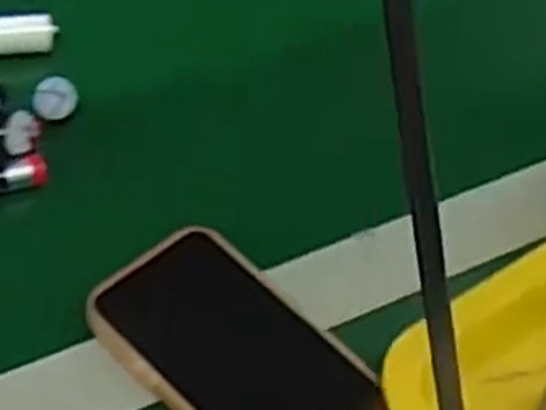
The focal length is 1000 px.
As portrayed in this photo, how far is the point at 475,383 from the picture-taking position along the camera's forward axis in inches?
17.26

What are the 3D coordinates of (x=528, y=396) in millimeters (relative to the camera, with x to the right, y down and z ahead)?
(109, 83, 447)

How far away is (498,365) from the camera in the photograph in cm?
44.9

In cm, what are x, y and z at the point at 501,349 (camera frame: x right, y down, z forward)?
(9.9, 6.4, 45.6)

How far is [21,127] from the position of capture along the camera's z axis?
0.490m

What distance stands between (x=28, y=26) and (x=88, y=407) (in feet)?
0.782

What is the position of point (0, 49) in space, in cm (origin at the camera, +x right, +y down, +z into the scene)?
(-15.3, -8.8, 55.5)

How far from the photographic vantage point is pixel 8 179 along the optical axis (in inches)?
19.31

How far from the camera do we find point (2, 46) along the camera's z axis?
1.822ft

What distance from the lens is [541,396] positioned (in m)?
0.448

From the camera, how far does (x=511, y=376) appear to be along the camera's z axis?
45.2 cm

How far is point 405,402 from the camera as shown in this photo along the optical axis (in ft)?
1.318

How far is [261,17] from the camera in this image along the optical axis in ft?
2.363
